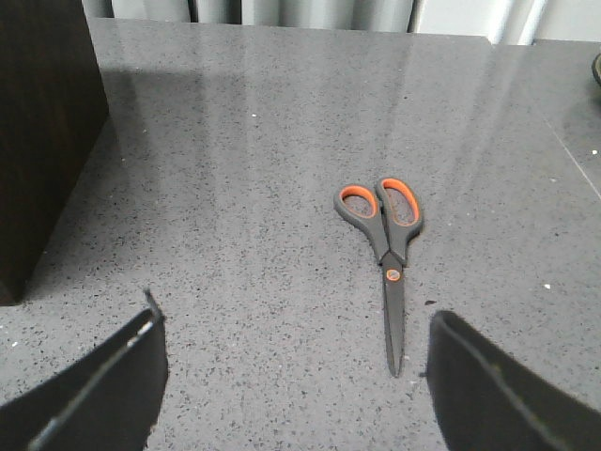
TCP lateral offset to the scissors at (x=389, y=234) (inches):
3 right
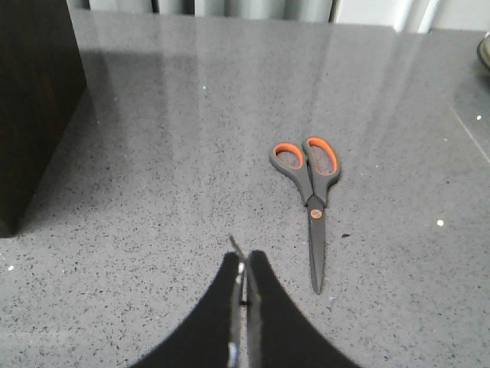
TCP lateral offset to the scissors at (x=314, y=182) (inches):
3 right
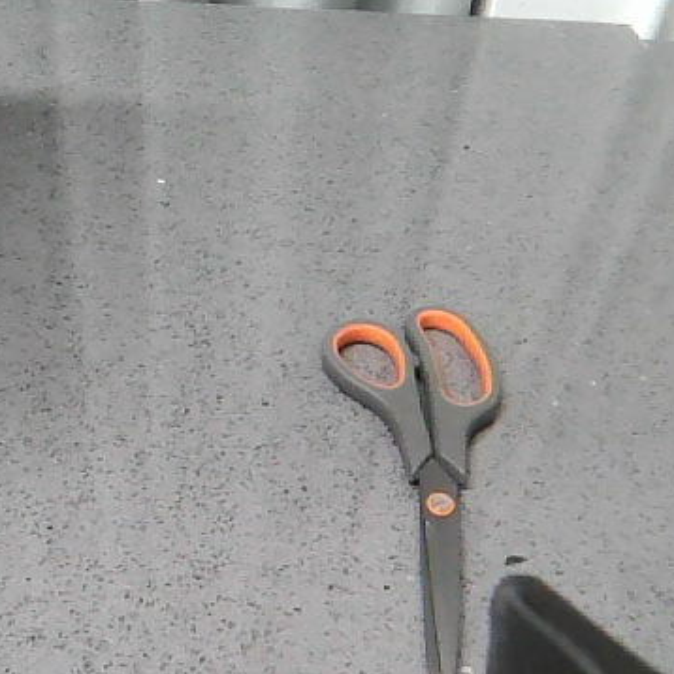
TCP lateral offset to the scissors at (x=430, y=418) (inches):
3 right
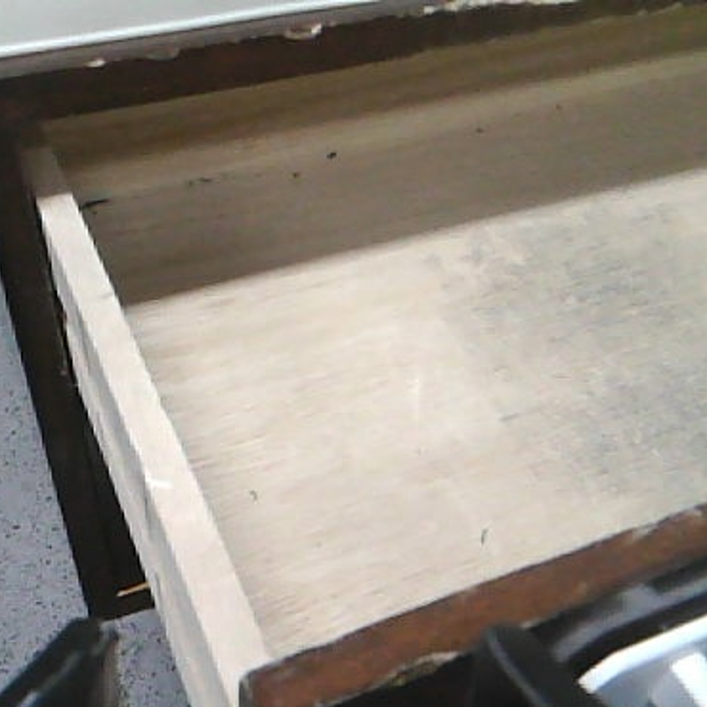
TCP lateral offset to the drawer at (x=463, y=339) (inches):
2 right
